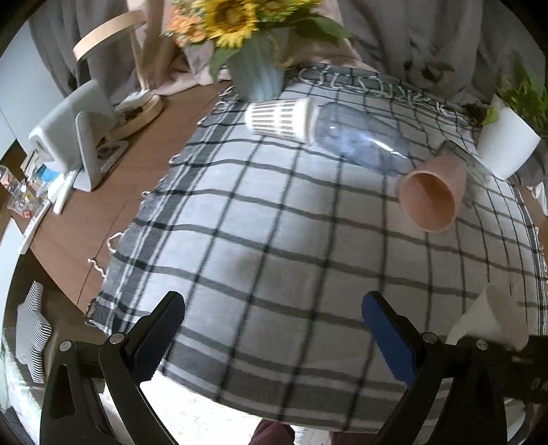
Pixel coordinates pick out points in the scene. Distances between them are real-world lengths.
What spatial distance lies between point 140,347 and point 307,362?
14.0 cm

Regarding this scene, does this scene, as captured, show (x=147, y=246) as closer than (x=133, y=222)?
Yes

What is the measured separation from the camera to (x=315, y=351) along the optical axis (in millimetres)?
156

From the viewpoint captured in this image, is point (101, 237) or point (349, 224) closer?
point (349, 224)

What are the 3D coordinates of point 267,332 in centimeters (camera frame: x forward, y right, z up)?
(16.9, -0.5, -9.5)

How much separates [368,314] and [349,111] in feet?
0.79

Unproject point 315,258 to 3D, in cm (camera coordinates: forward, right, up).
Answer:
(20.3, 4.0, -3.4)

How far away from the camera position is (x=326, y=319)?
0.17 m

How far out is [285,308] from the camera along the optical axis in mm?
180

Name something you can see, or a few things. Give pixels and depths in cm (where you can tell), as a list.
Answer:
- sunflower vase (256, 76): 33.5 cm
- grey glass (467, 160)
- white cap (279, 119): 26.3 cm
- pink cup (432, 195): 20.5 cm
- white plant pot (506, 146)

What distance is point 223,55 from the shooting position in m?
0.24

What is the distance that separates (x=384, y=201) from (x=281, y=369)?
0.21 metres

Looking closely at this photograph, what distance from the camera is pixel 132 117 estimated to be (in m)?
0.38

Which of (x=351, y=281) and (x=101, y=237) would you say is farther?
(x=101, y=237)

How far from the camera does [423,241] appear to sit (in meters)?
0.20

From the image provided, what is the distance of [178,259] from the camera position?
21.2 centimetres

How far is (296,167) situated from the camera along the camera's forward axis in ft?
0.88

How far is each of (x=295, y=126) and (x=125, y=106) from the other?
0.45 metres
